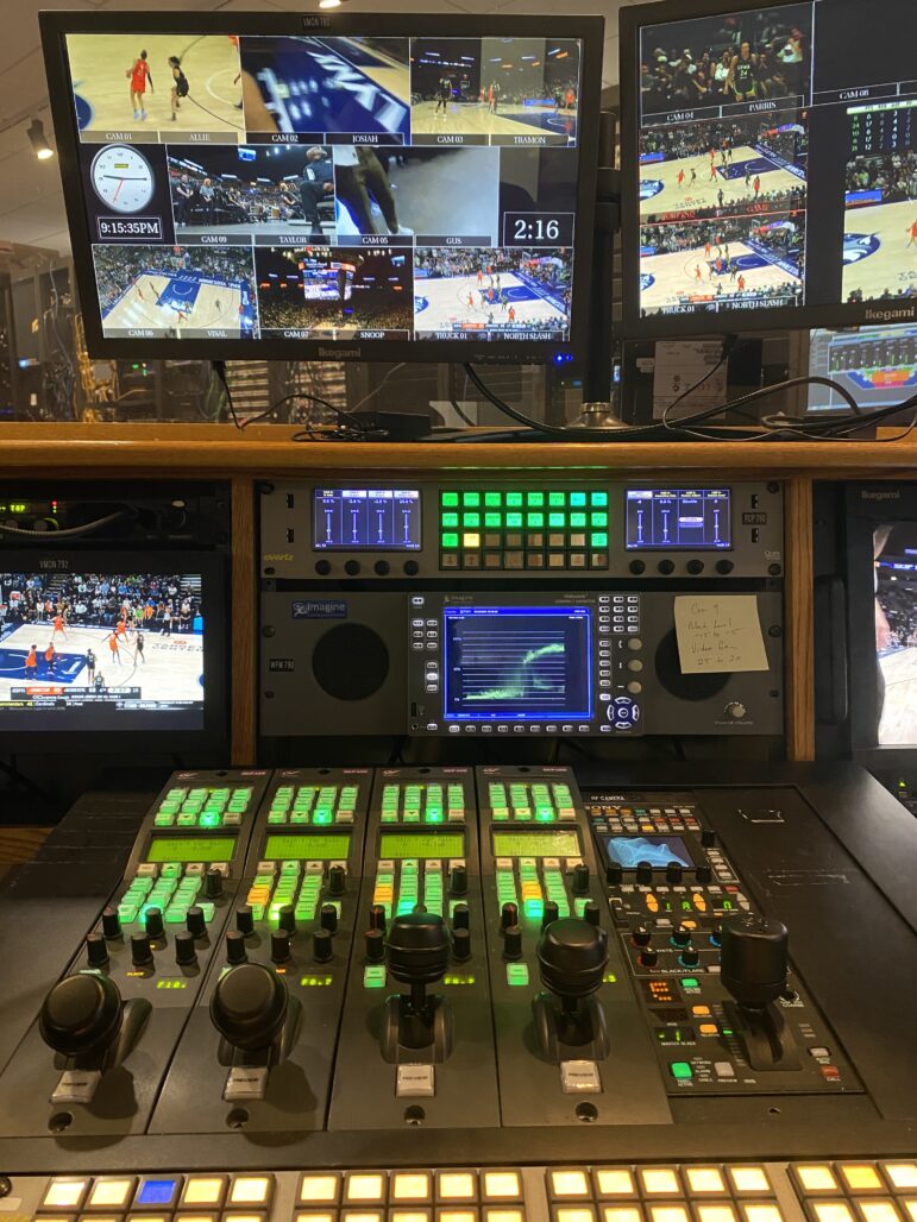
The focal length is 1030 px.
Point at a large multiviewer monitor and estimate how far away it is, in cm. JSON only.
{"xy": [331, 182], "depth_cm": 92.6}
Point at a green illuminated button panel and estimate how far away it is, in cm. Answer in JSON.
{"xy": [523, 529], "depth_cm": 96.0}
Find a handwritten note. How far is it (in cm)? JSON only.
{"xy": [718, 635], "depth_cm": 96.9}
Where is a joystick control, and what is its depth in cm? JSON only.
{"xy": [757, 988], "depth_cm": 62.7}
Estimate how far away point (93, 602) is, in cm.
95.3
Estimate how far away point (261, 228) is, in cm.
93.5
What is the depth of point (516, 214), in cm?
94.1
